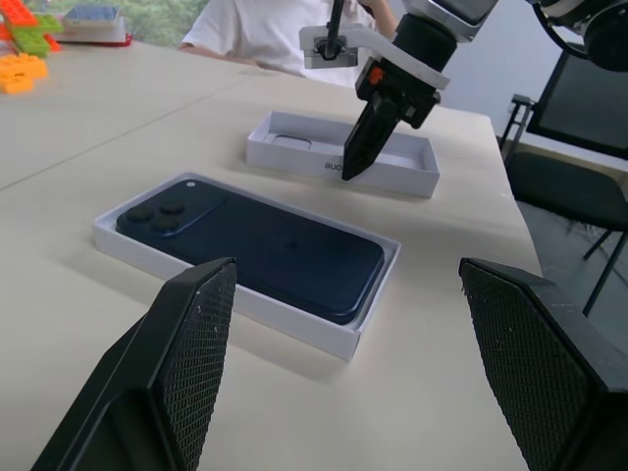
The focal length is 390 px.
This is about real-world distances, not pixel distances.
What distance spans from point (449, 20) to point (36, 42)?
518 millimetres

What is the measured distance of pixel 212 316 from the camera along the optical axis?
0.083m

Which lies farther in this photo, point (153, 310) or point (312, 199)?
point (312, 199)

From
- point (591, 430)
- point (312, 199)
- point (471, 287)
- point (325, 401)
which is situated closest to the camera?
point (591, 430)

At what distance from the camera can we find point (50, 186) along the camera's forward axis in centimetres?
28.3

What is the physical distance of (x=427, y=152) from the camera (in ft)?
1.299

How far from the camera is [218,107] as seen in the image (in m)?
0.472

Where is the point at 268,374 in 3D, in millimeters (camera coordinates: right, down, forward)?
(-22, 65, 185)

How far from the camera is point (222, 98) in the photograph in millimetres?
504

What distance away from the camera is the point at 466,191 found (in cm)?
38.3

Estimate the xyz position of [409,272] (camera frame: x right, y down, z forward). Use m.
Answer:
(0.067, 0.024, 0.269)

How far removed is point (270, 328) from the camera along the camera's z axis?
20.6cm

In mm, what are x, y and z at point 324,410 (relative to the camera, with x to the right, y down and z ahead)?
(5, 78, 174)

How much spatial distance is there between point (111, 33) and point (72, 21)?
0.057m

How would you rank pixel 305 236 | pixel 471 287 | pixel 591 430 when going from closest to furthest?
pixel 591 430 < pixel 471 287 < pixel 305 236

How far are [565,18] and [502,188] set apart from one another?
0.530 feet

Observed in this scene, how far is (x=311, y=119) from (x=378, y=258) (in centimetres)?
23.0

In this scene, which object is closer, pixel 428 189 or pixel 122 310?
pixel 122 310

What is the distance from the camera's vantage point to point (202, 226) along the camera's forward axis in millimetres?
235

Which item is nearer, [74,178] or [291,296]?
[291,296]

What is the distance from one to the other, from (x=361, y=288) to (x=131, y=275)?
133 millimetres

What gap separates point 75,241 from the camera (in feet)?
0.785

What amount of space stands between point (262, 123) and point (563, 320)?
35.7 centimetres
